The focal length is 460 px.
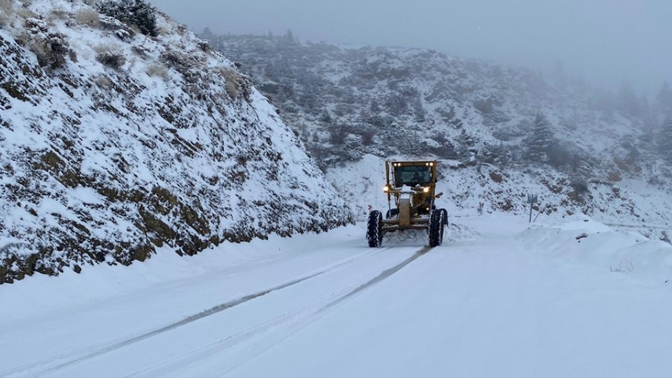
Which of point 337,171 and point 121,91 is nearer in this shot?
point 121,91

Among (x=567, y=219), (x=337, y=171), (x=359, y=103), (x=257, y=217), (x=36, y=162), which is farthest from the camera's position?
(x=359, y=103)

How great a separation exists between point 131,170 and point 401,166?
10.2m

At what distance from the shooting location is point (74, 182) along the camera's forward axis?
9.22 m

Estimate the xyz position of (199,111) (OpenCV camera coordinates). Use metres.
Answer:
(-4.26, -2.43, 15.00)

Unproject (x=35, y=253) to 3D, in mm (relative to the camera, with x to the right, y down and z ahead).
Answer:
(-4601, 1001, 7455)

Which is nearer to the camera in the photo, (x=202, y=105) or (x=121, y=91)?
(x=121, y=91)

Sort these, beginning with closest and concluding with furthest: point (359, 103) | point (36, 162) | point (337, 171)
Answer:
point (36, 162) < point (337, 171) < point (359, 103)

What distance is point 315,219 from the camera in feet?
59.3

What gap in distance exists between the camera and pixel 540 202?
41946mm

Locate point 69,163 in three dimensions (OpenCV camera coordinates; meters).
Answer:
(-5.08, -0.47, 9.32)

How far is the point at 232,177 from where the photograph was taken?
14600mm

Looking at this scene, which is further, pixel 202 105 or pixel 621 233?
pixel 202 105

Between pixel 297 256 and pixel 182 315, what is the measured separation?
23.2ft

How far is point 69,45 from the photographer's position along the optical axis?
40.1 ft

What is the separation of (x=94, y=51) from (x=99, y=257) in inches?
265

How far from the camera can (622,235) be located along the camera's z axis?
9.63 meters

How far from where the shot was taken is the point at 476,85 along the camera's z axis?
65.4 meters

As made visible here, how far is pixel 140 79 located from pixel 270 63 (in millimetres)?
52168

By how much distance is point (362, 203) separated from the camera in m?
39.0

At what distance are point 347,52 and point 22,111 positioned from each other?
71184mm

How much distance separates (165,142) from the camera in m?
12.8

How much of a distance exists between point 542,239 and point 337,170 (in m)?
28.7
